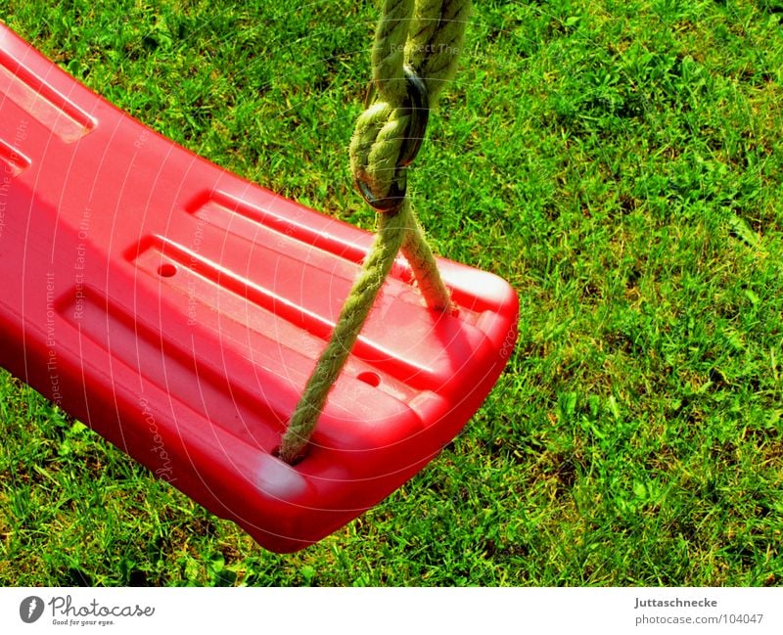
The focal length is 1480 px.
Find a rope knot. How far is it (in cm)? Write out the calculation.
Pixel: (390, 143)
Edges: (372, 205), (409, 67)
Apparent size = sqrt((409 - 372)^2 + (205 - 67)^2) = 143 px
Physical size: about 5.2 cm
Depth = focal length * physical size / apparent size = 1480 * 5.2 / 143 = 53.8 cm
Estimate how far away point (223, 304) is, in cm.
69.3
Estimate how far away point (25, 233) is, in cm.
70.5
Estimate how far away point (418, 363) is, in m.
0.654
